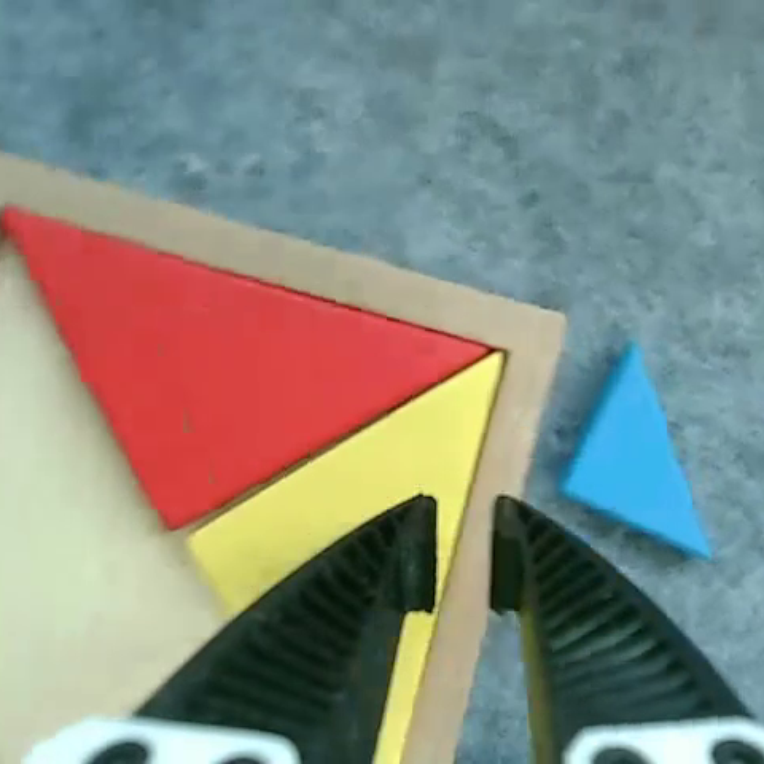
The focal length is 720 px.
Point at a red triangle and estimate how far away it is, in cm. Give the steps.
Location: (225, 374)
Endpoints: (172, 528), (246, 279)
Apparent size = √((246 − 172)² + (528 − 279)²) = 260 px
Actual size ≈ 4.9 cm
Distance from the camera = focal length × actual size ÷ apparent size = 720 × 4.9 ÷ 260 = 13.6 cm
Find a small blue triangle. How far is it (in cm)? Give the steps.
Location: (624, 470)
Endpoints: (562, 488), (673, 450)
Apparent size = √((673 − 562)² + (488 − 450)²) = 117 px
Actual size ≈ 2.4 cm
Distance from the camera = focal length × actual size ÷ apparent size = 720 × 2.4 ÷ 117 = 14.8 cm
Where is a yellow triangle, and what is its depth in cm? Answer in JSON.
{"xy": [422, 449], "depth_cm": 14.0}
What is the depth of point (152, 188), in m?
0.147
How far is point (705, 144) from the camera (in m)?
0.163
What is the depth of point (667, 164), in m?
0.161
